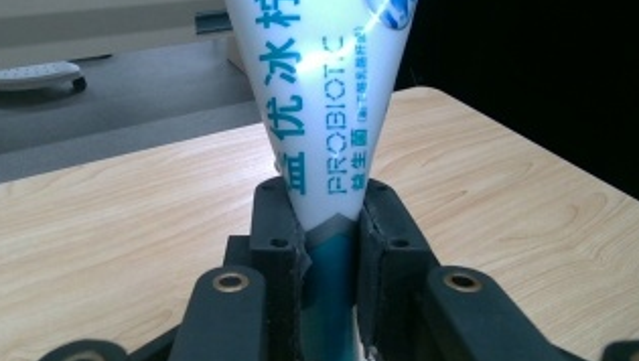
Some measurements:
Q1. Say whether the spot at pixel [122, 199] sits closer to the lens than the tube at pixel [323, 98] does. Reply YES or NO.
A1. NO

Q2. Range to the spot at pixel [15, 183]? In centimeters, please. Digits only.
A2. 34.3

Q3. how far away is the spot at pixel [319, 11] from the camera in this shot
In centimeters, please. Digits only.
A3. 7.3

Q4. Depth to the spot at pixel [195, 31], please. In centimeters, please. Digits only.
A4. 136.4

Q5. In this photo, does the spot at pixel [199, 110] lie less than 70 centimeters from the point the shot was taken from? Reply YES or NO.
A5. NO

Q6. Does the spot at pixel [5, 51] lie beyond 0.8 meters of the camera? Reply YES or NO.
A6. YES

